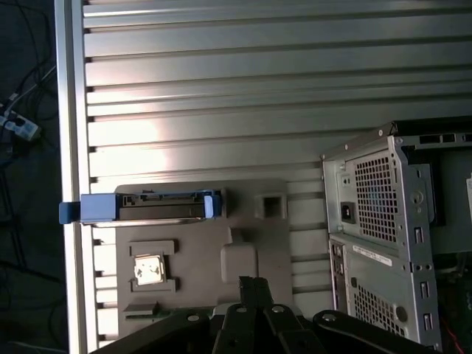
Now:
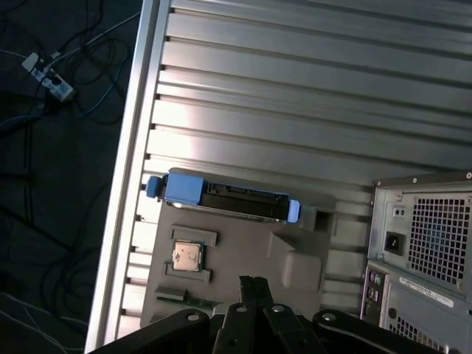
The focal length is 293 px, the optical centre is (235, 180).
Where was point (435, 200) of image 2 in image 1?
[368, 163]
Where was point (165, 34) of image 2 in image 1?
[84, 55]
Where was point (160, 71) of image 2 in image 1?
[87, 94]
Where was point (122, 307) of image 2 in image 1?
[98, 333]
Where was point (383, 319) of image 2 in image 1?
[349, 290]
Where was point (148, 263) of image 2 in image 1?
[115, 284]
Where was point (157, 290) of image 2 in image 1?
[126, 309]
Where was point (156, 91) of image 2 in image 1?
[87, 114]
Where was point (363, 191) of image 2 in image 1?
[314, 167]
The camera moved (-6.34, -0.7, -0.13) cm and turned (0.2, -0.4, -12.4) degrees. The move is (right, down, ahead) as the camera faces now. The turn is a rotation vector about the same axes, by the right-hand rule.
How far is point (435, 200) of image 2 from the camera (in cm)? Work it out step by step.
In image 1: (368, 163)
Lens distortion: small
Corrected for the turn = (368, 163) rotated by (-0.2, 0.4, 12.4) degrees = (371, 193)
Shift in x = 371 − 435 = -64 px
Pixels from centre = 371 − 235 = 136 px
Depth = (focal length × move right − pixels from centre × move ahead) / shift = (293 × (-6.34) − 136 × (-0.13)) / (-64) = (-1857.62 − (-17.68)) / (-64) = -1839.94 / (-64) = 28.7 cm
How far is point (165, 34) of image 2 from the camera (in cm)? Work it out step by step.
In image 1: (84, 55)
Lens distortion: small
Corrected for the turn = (84, 55) rotated by (-0.2, 0.4, 12.4) degrees = (117, 27)
Shift in x = 117 − 165 = -48 px
Pixels from centre = 117 − 235 = -118 px
Depth = (focal length × move right − pixels from centre × move ahead) / shift = (293 × (-6.34) − (-118) × (-0.13)) / (-48) = (-1857.62 − 15.34) / (-48) = -1872.96 / (-48) = 39.0 cm
